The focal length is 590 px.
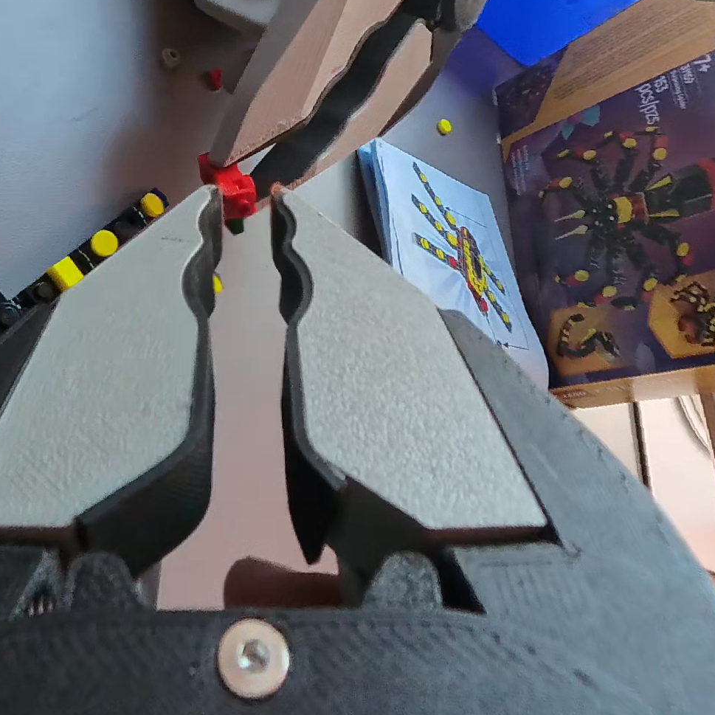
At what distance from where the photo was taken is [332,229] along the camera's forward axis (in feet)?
0.377

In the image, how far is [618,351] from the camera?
30.5 centimetres

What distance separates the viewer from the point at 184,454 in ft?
0.236

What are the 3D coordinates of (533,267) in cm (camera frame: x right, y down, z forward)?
(9.2, -5.3, 34.3)

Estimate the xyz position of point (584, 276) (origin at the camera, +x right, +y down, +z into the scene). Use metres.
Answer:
(0.109, -0.045, 0.321)

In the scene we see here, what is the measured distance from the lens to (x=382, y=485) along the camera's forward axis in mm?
74

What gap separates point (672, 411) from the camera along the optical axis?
1.421ft

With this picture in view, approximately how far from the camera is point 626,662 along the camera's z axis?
0.211 feet

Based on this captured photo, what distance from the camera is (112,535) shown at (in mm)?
66

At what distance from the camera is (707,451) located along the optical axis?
0.450m

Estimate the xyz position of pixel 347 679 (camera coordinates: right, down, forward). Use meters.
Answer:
(-0.002, 0.025, 0.055)

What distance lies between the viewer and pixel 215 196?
0.396ft
